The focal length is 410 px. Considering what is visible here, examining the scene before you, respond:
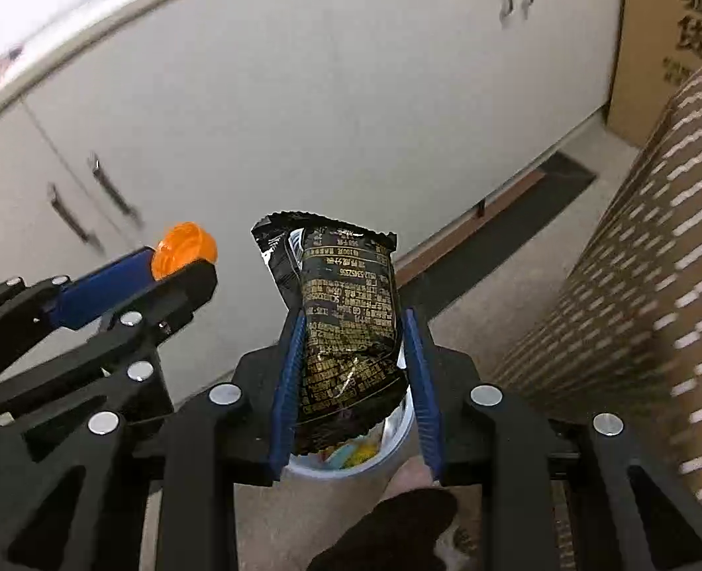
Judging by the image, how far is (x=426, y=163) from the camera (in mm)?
742

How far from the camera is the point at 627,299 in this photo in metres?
0.152

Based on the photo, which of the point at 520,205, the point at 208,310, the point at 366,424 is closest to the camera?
the point at 366,424

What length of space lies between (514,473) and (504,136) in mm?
903

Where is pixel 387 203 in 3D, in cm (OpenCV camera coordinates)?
(7.0, -15.4, 76.1)

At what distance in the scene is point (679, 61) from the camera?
67.2cm

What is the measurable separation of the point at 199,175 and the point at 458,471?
52.4 centimetres

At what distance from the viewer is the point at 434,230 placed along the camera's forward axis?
91.0 cm

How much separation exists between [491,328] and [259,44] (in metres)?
0.707

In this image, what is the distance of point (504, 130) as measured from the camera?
808 millimetres

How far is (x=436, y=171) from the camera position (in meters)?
0.776

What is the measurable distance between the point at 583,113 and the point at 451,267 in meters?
0.616

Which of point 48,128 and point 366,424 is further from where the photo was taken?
point 48,128

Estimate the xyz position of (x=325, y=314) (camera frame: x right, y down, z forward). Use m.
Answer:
(-0.007, 0.009, 0.119)

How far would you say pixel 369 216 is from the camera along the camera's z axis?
0.757 metres

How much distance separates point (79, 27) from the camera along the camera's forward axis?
0.310 meters

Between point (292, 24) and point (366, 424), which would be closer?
point (366, 424)
